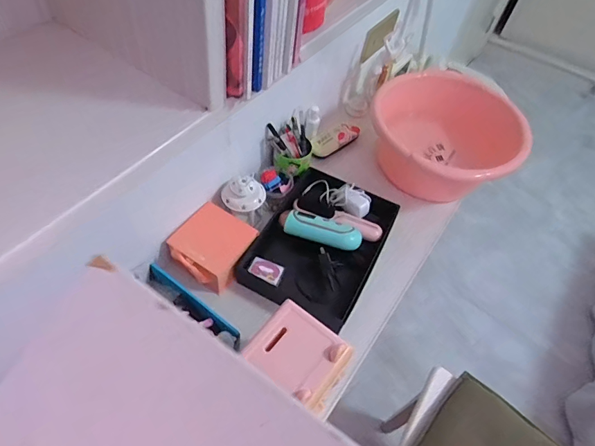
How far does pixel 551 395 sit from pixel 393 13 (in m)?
1.358

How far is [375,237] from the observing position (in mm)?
821

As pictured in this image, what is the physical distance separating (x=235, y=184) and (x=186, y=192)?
0.304 feet

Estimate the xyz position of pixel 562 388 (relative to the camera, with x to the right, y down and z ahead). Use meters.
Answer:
(0.923, 0.579, 1.487)

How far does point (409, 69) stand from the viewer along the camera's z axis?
1.262m

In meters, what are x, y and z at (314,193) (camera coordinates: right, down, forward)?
(0.035, -0.065, 0.911)

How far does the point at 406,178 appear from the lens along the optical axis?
0.906m

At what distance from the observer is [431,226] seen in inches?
37.57

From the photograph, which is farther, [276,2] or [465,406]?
[465,406]

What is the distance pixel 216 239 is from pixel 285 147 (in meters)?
0.251

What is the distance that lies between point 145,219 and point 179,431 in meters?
0.539

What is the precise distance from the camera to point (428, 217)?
37.33 inches

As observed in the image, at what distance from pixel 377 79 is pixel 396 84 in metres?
0.061

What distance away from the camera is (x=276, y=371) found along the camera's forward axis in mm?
504

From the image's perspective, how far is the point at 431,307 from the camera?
1.617 metres

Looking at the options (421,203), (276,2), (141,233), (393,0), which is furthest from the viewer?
(393,0)

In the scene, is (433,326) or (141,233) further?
(433,326)

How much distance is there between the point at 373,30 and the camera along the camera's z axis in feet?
3.535

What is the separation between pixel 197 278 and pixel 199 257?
3.6 centimetres

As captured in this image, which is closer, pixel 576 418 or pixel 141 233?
pixel 141 233

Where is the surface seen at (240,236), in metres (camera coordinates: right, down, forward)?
(-0.111, 0.026, 0.778)

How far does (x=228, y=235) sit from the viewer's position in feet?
2.552

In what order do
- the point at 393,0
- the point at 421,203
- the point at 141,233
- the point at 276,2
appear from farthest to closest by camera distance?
the point at 393,0, the point at 421,203, the point at 141,233, the point at 276,2
